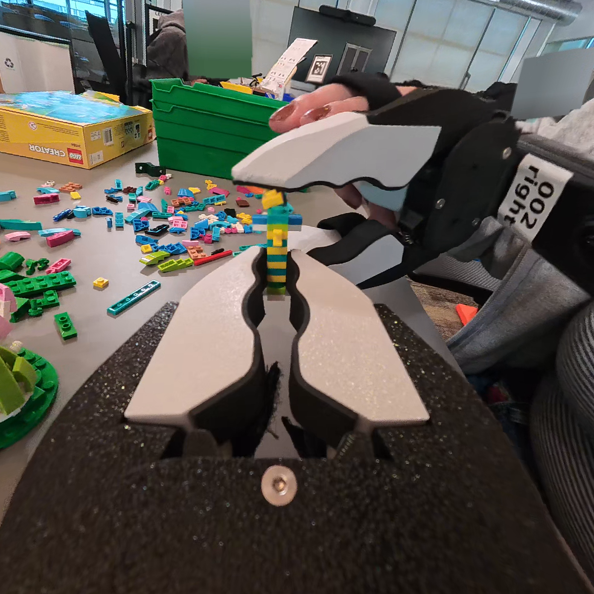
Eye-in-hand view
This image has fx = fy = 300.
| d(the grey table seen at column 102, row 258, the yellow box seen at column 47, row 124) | 11.4 inches |
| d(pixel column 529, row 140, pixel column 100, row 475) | 8.9 inches |
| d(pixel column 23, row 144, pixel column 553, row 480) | 27.4 inches |
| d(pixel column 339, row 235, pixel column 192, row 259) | 6.6 inches |
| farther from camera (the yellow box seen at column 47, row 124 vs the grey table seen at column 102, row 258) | The yellow box |
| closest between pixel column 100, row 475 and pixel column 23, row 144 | Pixel column 100, row 475 |
